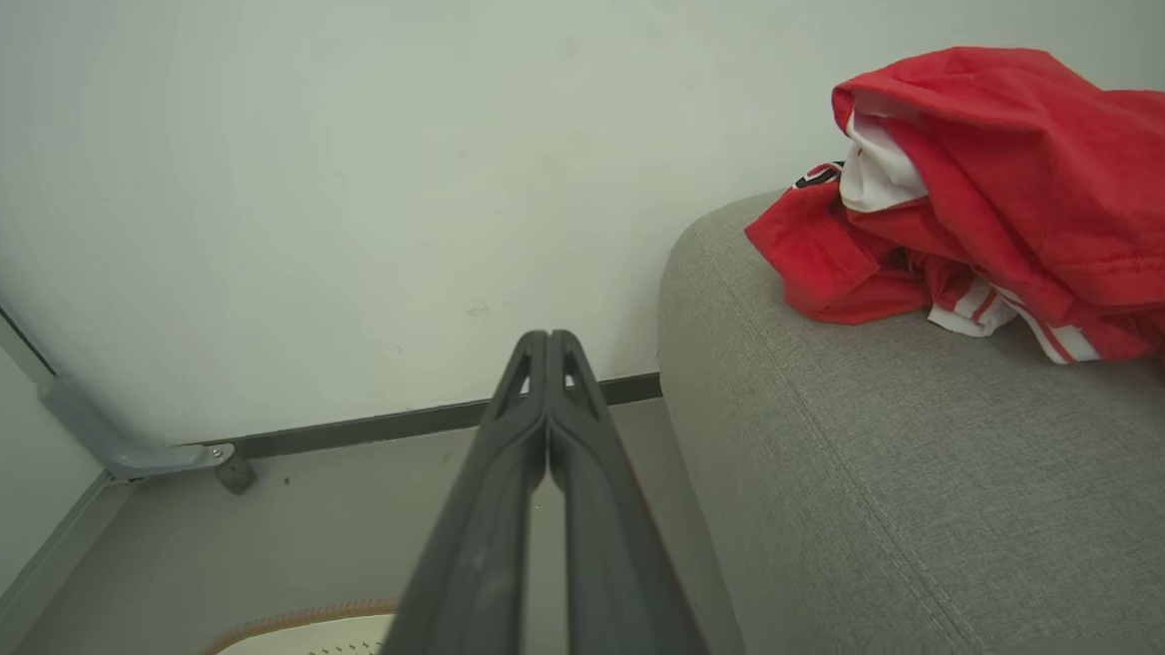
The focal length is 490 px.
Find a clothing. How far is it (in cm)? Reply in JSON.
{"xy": [1008, 195], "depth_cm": 19.9}
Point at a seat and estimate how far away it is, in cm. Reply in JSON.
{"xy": [877, 476], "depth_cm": 24.0}
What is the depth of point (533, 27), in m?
0.478
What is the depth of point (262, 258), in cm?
61.4
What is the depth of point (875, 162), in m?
0.243
